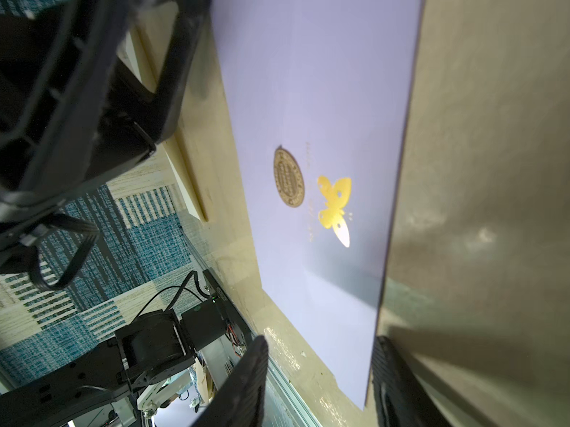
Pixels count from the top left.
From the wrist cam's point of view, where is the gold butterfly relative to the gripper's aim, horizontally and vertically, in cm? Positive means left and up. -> (-0.6, 5.5)
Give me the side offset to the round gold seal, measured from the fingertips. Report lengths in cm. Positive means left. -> 1.6
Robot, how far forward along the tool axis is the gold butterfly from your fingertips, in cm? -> 1.9
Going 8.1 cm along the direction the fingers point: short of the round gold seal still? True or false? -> False
